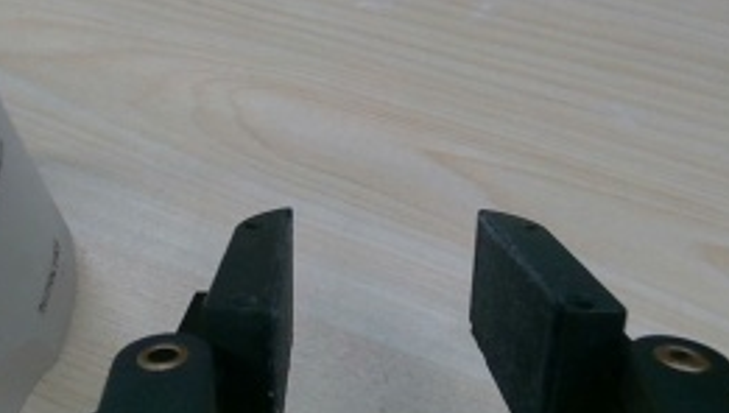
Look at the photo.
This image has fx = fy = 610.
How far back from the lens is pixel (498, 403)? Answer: 15.0 cm
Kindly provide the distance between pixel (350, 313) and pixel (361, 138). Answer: 6.3 cm
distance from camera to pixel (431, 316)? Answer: 16.3 cm
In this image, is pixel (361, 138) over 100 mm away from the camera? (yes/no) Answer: Yes
